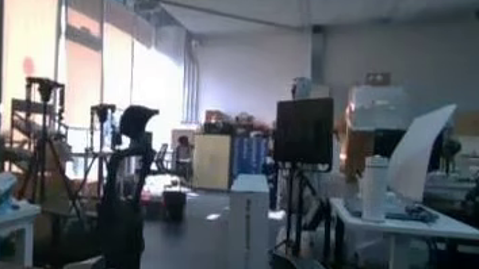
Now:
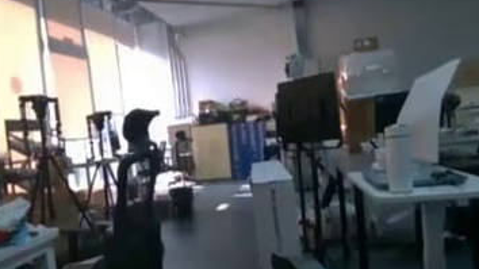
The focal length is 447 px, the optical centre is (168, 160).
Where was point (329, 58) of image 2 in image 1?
[340, 87]
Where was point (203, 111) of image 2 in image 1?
[209, 121]
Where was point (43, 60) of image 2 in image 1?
[59, 46]
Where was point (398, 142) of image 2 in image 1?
[376, 172]
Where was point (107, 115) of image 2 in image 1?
[111, 109]
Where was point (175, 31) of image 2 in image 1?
[192, 38]
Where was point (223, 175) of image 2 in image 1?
[220, 186]
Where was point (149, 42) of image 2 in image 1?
[166, 44]
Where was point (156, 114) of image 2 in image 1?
[155, 113]
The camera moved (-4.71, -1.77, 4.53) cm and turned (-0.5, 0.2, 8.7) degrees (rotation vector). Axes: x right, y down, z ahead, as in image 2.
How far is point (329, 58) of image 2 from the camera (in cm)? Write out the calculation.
In image 1: (340, 87)
Lens distortion: small
Corrected for the turn = (340, 87) rotated by (0.5, -0.2, -8.7) degrees = (325, 58)
Disparity in x = 325 - 329 = -4 px, too small to triangulate
Depth by eye ≈ 774.2 cm
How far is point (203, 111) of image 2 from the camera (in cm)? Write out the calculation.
In image 1: (209, 121)
Lens distortion: small
Corrected for the turn = (209, 121) rotated by (0.5, -0.2, -8.7) degrees = (201, 111)
Disparity in x = 201 - 203 = -2 px, too small to triangulate
Depth by eye ≈ 843.7 cm
